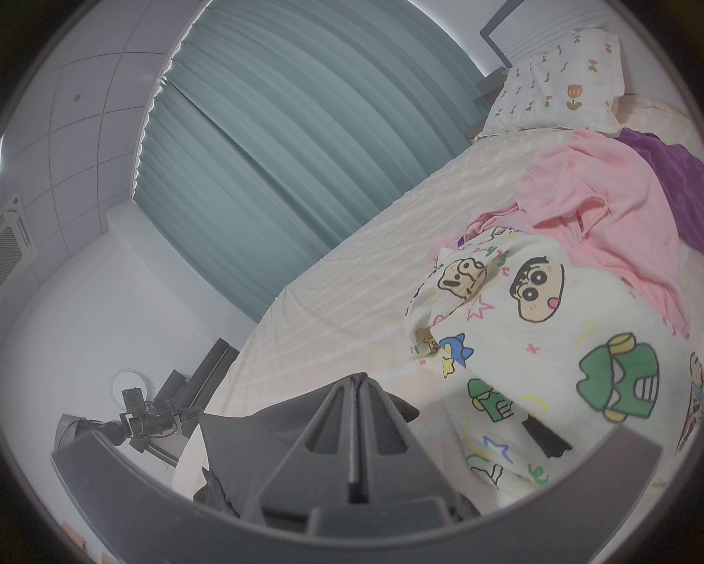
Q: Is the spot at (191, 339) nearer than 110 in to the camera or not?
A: yes
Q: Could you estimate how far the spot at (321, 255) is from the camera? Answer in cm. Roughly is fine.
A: approximately 159 cm
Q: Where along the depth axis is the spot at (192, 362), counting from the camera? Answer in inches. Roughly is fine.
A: approximately 66 in
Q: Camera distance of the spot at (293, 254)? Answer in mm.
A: approximately 1651 mm
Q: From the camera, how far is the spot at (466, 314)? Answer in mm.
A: approximately 138 mm
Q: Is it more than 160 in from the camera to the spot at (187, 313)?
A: no
